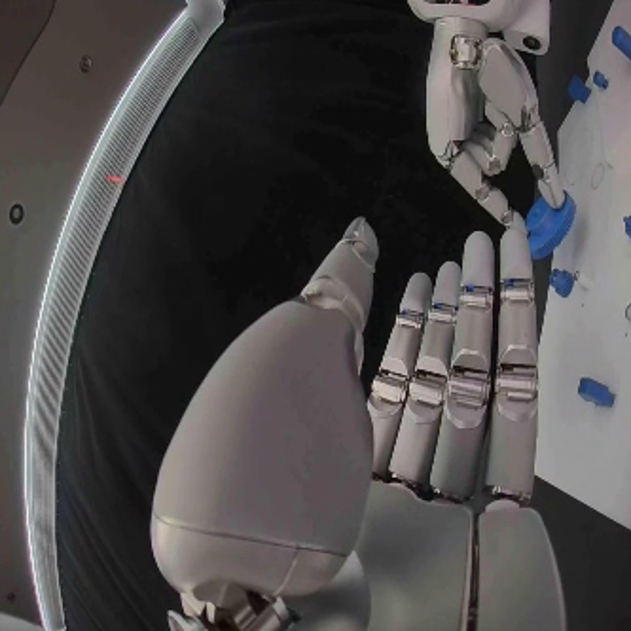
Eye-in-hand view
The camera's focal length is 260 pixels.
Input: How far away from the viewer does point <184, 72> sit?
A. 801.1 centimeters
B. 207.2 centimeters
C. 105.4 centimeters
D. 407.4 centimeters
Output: C.
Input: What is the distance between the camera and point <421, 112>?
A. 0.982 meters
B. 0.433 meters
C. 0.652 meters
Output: C.
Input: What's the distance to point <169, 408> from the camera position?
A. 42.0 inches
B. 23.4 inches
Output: B.
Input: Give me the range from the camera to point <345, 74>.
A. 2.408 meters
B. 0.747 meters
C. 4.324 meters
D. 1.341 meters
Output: B.
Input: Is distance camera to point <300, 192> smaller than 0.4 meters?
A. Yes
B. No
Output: B.
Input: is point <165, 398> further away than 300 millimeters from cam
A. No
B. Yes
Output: B.
